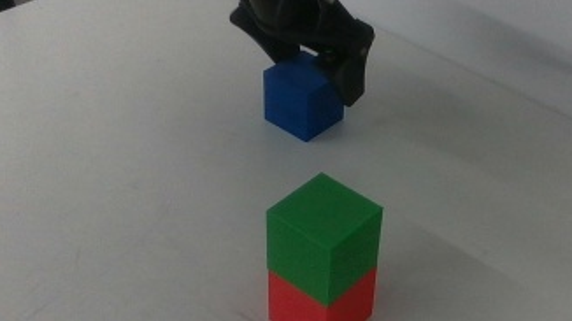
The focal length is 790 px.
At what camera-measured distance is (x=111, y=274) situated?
1.864ft

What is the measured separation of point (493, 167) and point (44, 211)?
1.206 ft

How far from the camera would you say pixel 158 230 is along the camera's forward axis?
0.604 meters

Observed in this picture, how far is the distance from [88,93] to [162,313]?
274 mm

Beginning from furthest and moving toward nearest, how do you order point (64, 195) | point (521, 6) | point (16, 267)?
1. point (521, 6)
2. point (64, 195)
3. point (16, 267)

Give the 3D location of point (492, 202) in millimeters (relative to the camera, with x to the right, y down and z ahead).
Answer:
(171, 35, 644)

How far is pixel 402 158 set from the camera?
0.688 m

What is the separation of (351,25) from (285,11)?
0.054m

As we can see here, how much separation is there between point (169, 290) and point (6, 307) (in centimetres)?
10.3

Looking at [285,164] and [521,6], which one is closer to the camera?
[285,164]

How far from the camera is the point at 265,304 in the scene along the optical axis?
0.549m

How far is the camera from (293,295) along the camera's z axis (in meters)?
0.505

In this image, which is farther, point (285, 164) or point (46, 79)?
point (46, 79)

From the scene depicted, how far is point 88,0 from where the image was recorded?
882mm

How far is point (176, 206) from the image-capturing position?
0.626 m

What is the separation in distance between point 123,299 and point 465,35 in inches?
17.36

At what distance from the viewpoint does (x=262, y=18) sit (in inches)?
23.56

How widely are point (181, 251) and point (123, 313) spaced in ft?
0.218

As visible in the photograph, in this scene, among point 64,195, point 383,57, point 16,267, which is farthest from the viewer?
point 383,57

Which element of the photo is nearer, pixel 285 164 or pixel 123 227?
pixel 123 227

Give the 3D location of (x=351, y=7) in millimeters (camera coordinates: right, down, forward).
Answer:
(74, -171, 891)

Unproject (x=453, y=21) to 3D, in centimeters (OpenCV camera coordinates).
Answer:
(17.0, -14.2, 80.0)

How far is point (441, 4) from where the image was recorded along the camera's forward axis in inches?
31.57
